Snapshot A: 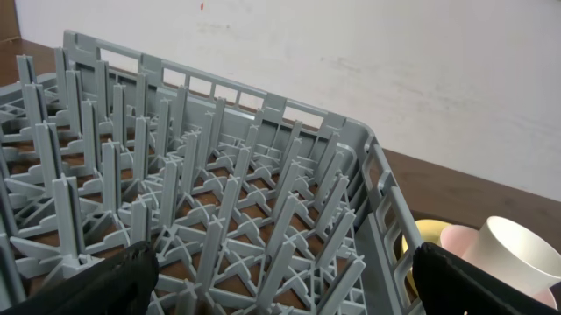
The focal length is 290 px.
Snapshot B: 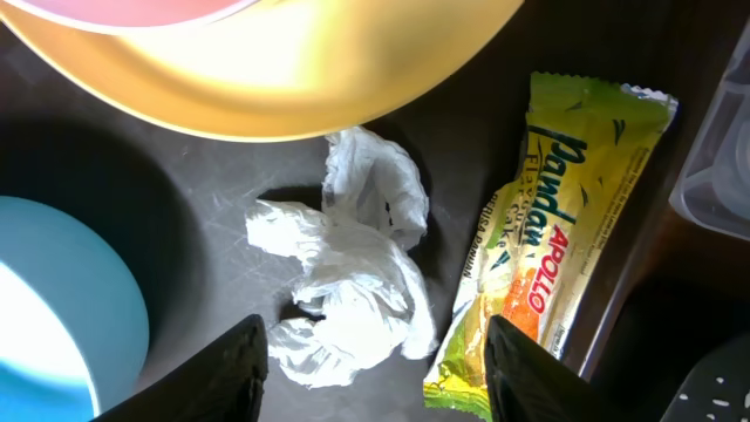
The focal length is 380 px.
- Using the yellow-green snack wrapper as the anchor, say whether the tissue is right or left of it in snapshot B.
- Left
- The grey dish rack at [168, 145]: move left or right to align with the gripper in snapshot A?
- Right
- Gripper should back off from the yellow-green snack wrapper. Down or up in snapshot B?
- Down
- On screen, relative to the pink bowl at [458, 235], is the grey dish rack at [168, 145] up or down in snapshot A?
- Up
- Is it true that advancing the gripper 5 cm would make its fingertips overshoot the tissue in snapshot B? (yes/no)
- Yes
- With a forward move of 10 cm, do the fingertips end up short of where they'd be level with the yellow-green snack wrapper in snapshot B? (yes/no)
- No
